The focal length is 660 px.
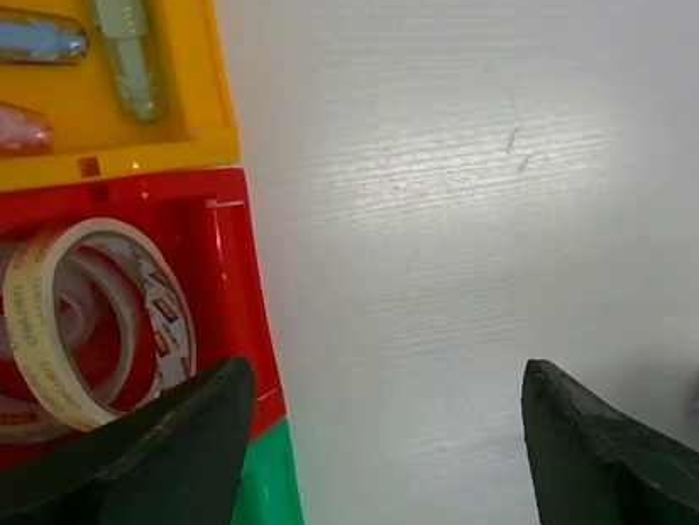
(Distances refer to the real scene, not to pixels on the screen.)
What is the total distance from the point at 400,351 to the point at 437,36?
0.166 meters

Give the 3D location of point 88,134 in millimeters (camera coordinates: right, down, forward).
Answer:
(-115, -57, 309)

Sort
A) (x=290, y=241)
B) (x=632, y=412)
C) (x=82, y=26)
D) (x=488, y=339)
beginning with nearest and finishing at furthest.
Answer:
(x=82, y=26) < (x=290, y=241) < (x=488, y=339) < (x=632, y=412)

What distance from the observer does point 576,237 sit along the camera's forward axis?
37.4cm

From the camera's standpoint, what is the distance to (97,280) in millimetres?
281

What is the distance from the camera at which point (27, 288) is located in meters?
0.245

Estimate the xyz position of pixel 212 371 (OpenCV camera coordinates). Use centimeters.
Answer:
(-2.7, 2.2, 13.5)

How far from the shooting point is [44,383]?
0.249 meters

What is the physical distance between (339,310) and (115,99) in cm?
14.5

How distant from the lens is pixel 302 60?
33.0 cm

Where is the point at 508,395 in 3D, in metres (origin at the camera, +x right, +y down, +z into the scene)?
(0.093, 0.078, 0.378)

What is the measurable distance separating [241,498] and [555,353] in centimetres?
19.5

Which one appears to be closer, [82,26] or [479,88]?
[82,26]

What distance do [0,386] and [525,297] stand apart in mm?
268

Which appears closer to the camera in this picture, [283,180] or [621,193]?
[283,180]

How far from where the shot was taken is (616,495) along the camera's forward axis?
7.8 centimetres

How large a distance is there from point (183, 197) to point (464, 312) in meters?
0.169

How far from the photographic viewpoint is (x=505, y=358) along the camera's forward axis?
374 mm

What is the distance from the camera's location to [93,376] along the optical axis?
1.021 feet

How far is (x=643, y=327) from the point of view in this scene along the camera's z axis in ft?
1.286

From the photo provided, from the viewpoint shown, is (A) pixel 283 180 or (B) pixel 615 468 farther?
(A) pixel 283 180

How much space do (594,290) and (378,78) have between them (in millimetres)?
175

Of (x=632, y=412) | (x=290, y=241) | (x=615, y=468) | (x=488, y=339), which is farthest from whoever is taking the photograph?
(x=632, y=412)
